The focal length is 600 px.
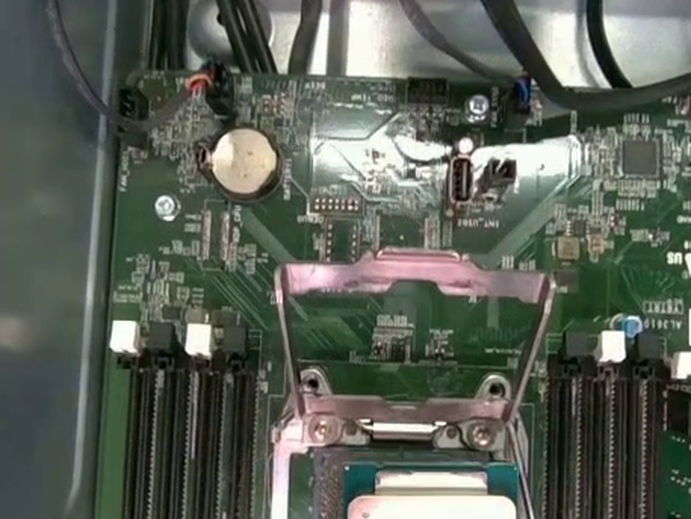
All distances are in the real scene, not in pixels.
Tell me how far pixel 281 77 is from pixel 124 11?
5.4 cm

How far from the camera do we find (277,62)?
0.214 meters

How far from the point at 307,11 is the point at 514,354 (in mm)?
136

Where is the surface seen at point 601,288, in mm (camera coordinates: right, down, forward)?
(80, 9, 181)

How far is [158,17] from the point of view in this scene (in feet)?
0.715

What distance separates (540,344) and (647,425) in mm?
40

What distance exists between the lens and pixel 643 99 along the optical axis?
0.181m

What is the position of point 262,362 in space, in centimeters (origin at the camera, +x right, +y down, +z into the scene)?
(-2.5, 3.1, 18.4)

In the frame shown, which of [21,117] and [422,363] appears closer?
[21,117]

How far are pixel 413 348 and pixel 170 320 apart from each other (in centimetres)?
7.5

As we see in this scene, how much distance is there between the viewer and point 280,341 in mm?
184

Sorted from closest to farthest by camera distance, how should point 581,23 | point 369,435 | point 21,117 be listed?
point 21,117 < point 369,435 < point 581,23

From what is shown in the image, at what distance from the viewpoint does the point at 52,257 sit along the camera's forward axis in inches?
6.45

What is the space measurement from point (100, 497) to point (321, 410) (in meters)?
0.071

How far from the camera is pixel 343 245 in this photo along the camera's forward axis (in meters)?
0.188

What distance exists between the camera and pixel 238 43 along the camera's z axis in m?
0.209

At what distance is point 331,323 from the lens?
7.25 inches

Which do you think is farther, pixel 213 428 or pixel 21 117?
pixel 213 428

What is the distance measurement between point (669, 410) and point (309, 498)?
108 mm

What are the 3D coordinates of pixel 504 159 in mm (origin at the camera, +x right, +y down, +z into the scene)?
(48, -30, 179)

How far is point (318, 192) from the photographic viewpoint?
190 millimetres

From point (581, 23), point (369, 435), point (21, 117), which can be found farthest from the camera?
point (581, 23)
